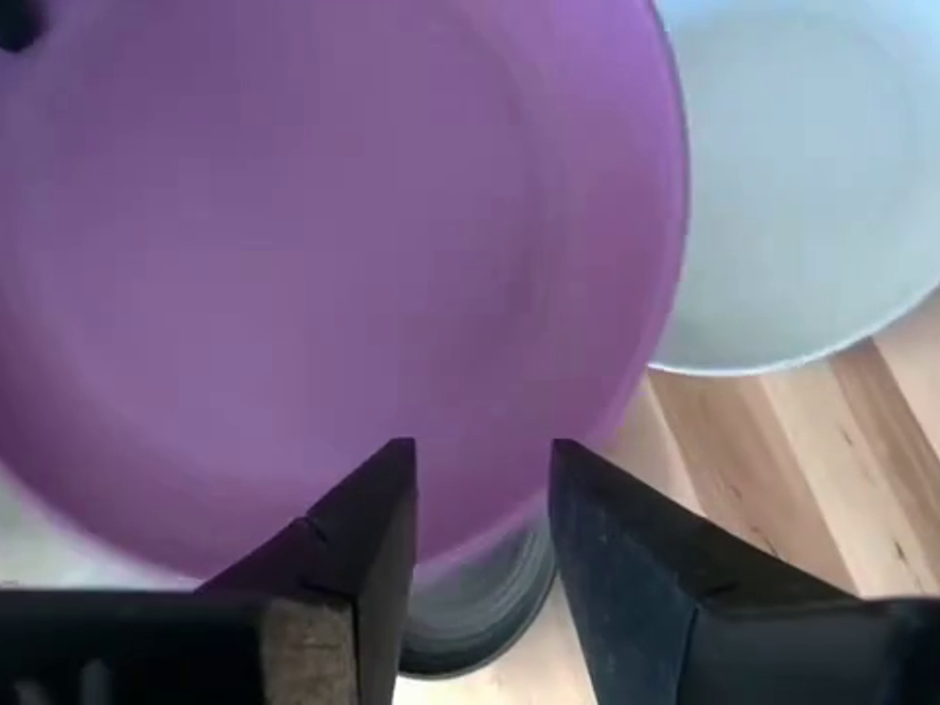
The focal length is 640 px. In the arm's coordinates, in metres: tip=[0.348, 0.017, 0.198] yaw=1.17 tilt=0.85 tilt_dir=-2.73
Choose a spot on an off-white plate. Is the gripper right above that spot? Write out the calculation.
Off-white plate: pixel (862, 98)
Going straight down, the gripper lands at: (772, 473)
Gap right in the picture ≈ 0.051 m
Gap up in the picture ≈ 0.151 m
Picture right, in the arm's axes = (cos(yaw), sin(yaw)) = (cos(1.17), sin(1.17)) = (0.390, 0.921)
Picture up, in the arm's axes = (-sin(yaw), cos(yaw)) = (-0.921, 0.390)
Move = gap right · picture right + gap up · picture up = 0.051 · (0.390, 0.921) + 0.151 · (-0.921, 0.390) = (-0.119, 0.106) m
New position = tip + move = (0.348, 0.017) + (-0.119, 0.106) = (0.229, 0.123) m
Length of the move = √((-0.119)² + 0.106²) = 0.159 m
Lined up (within 0.02 m)? 0.159 ≥ 0.02, so no
